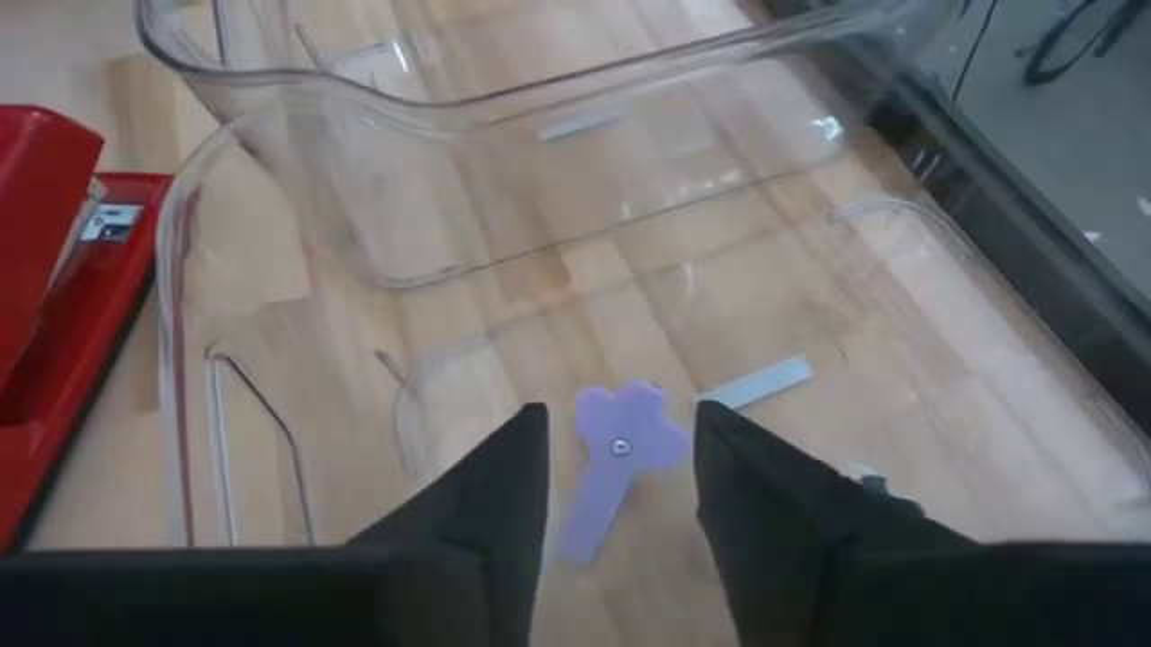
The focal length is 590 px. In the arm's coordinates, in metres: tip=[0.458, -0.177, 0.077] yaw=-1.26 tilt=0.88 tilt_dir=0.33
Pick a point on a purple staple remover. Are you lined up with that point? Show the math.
Purple staple remover: at (617, 455)
Going straight down, the gripper lands at: (614, 507)
Error right in the picture ≈ 0.002 m
Error up in the picture ≈ 0.016 m
Picture right, in the arm's axes = (cos(yaw), sin(yaw)) = (cos(-1.26), sin(-1.26)) = (0.306, -0.952)
Picture up, in the arm's axes = (-sin(yaw), cos(yaw)) = (0.952, 0.306)
Move = error right * picture right + error up * picture up = 0.002 * (0.306, -0.952) + 0.016 * (0.952, 0.306) = (0.016, 0.003) m
New position = tip + move = (0.458, -0.177) + (0.016, 0.003) = (0.474, -0.174) m
Distance to move = sqrt(0.016^2 + 0.003^2) = 0.016 m
Lined up (within 0.02 m)? 0.016 < 0.02, so yes
